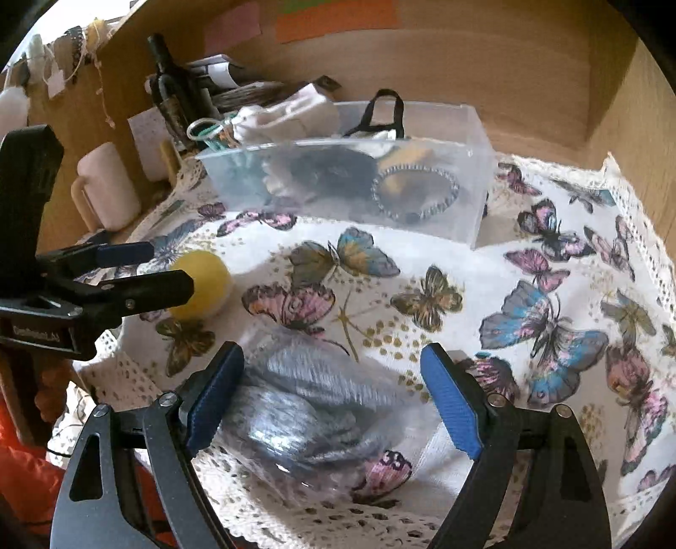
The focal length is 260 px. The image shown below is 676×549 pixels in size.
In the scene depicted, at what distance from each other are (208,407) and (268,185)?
18.9 cm

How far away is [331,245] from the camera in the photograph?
19.0 cm

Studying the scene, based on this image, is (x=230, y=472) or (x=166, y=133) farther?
(x=166, y=133)

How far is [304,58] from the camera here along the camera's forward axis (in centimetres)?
32.2

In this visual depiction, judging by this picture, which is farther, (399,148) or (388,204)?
(388,204)

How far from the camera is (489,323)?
0.126 metres

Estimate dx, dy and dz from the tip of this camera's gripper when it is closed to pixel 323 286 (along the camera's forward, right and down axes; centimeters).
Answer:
(3.6, -0.7, -3.3)

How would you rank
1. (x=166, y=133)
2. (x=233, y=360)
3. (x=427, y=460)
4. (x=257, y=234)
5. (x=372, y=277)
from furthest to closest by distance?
1. (x=166, y=133)
2. (x=257, y=234)
3. (x=372, y=277)
4. (x=233, y=360)
5. (x=427, y=460)

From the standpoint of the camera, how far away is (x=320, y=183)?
0.626 ft

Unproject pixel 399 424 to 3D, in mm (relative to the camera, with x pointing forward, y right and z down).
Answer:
(86, 26, 54)

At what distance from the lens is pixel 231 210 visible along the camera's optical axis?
26.3cm

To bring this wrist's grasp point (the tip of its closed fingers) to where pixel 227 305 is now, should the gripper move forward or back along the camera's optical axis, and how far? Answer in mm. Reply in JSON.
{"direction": "forward", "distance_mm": 35}

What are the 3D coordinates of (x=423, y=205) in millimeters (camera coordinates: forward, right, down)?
(170, 64, -52)

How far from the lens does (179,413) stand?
0.205 feet

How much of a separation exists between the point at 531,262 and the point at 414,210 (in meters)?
0.098

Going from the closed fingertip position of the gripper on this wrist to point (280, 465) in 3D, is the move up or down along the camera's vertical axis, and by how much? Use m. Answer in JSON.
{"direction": "down", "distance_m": 0.033}

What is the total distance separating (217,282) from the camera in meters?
0.146

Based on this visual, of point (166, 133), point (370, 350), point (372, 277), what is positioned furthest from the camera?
point (166, 133)

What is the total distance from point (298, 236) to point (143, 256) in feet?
0.453

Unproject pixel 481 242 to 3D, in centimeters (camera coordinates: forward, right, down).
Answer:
(17.3, 11.2, -2.9)

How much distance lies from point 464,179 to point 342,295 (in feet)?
0.350

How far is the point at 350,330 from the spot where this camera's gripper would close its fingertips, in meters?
0.017

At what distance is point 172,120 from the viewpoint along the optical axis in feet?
0.911

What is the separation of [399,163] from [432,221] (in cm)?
5.0

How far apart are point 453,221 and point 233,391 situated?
0.558 feet

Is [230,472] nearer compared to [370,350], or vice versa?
[230,472]

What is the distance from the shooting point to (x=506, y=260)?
0.510 feet
